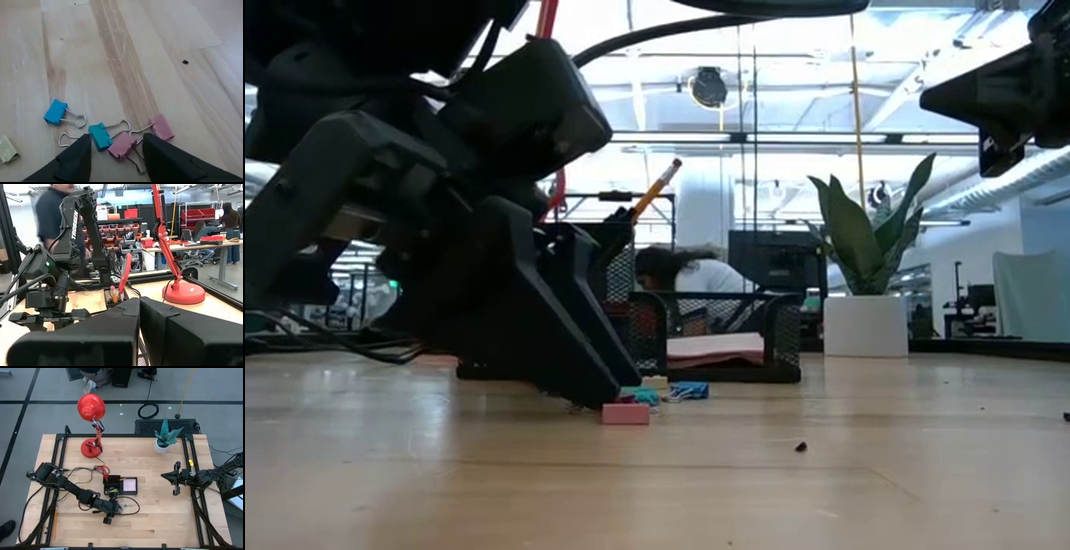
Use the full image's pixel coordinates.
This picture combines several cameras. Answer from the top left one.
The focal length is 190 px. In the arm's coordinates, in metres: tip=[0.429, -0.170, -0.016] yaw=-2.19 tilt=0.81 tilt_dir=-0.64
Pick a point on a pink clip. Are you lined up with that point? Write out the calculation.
Pink clip: pixel (121, 144)
Spot straight below the gripper: (115, 139)
Error right in the image ≈ 0.000 m
Error up in the image ≈ -0.006 m
Image right, in the arm's axes = (cos(yaw), sin(yaw)) = (cos(-2.19), sin(-2.19)) = (-0.580, -0.814)
Image up, in the arm's axes = (-sin(yaw), cos(yaw)) = (0.814, -0.580)
Move = error right × image right + error up × image up = 0.000 × (-0.580, -0.814) + (-0.006) × (0.814, -0.580) = (-0.005, 0.003) m
New position = tip + move = (0.429, -0.170) + (-0.005, 0.003) = (0.424, -0.167) m
Distance to move = √((-0.005)² + 0.003²) = 0.006 m
Lined up (within 0.02 m)? 0.006 < 0.02, so yes
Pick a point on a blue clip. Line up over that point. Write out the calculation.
Blue clip: pixel (56, 111)
Spot straight below the gripper: (115, 139)
Error right in the image ≈ -0.035 m
Error up in the image ≈ 0.013 m
Image right, in the arm's axes = (cos(yaw), sin(yaw)) = (cos(-2.19), sin(-2.19)) = (-0.580, -0.814)
Image up, in the arm's axes = (-sin(yaw), cos(yaw)) = (0.814, -0.580)
Move = error right × image right + error up × image up = -0.035 × (-0.580, -0.814) + 0.013 × (0.814, -0.580) = (0.031, 0.021) m
New position = tip + move = (0.429, -0.170) + (0.031, 0.021) = (0.460, -0.149) m
Distance to move = √(0.031² + 0.021²) = 0.037 m
Lined up before the move (within 0.02 m)? 0.037 ≥ 0.02, so no
